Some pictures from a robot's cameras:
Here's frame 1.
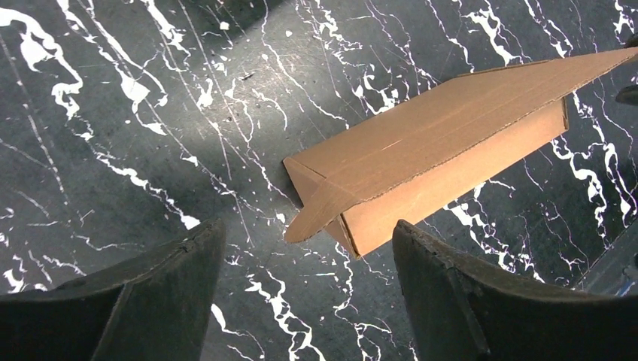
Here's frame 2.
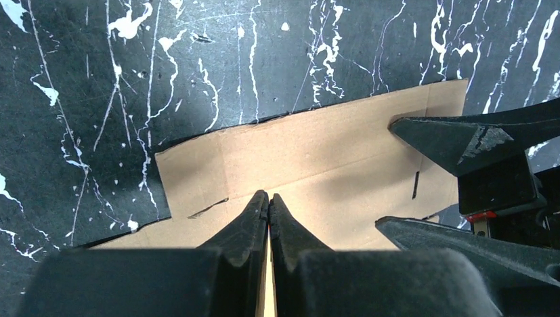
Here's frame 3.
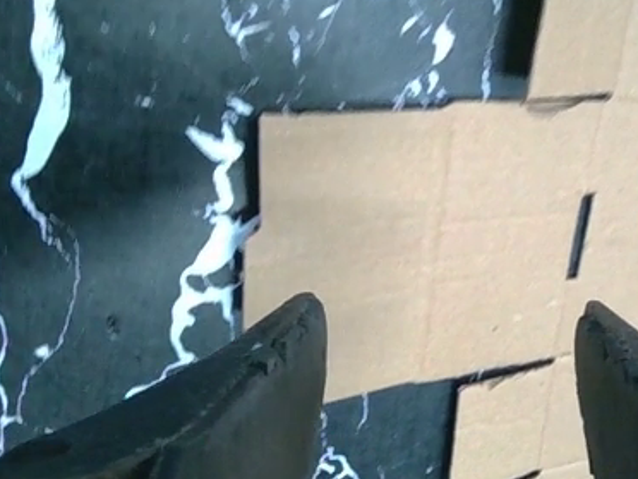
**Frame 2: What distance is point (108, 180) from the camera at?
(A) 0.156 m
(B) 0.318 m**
A

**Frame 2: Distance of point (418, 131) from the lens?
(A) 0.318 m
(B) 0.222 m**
B

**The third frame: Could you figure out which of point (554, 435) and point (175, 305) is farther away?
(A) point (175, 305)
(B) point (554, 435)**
B

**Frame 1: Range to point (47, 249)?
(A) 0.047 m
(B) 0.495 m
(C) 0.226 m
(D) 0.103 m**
C

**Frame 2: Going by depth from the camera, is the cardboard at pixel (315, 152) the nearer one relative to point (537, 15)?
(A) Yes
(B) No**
A

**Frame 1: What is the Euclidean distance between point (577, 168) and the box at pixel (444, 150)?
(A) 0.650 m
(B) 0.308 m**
B

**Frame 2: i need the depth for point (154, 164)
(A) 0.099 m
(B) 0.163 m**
B

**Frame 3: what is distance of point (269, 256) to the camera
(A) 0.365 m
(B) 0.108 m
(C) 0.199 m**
C

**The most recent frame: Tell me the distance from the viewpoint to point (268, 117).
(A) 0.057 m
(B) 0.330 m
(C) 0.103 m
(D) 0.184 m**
D

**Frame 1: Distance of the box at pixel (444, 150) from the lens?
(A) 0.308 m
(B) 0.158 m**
B

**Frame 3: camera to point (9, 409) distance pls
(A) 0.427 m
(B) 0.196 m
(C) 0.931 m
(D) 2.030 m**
B

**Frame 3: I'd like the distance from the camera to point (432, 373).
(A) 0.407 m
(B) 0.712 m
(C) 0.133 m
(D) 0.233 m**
D

